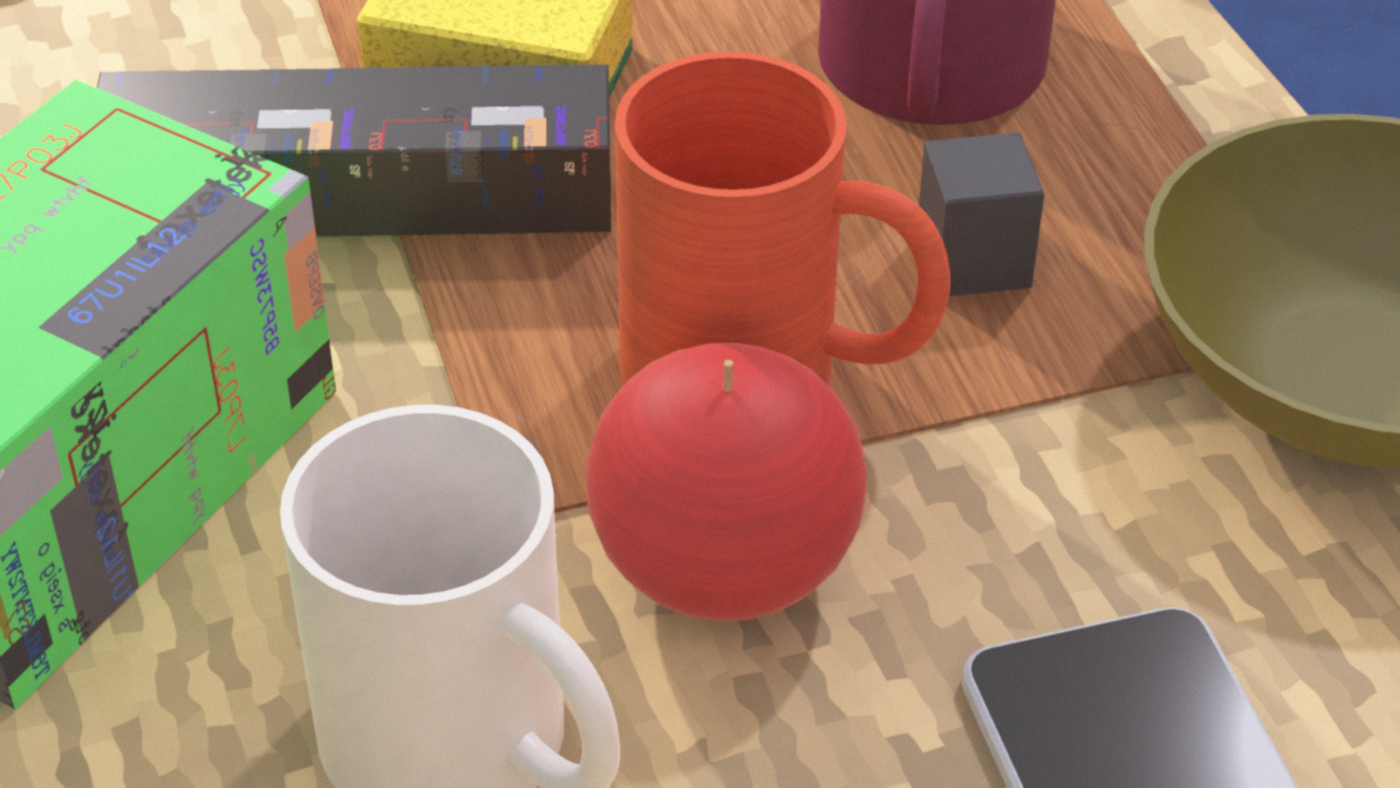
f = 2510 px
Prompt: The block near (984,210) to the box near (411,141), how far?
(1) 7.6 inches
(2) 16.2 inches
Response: (1) 7.6 inches

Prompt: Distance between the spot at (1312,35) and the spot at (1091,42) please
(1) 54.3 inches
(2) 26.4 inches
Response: (1) 54.3 inches

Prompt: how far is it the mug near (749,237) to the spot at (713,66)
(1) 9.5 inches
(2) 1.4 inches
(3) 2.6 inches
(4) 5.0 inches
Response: (3) 2.6 inches

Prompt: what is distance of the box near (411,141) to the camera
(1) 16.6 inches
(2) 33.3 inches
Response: (2) 33.3 inches

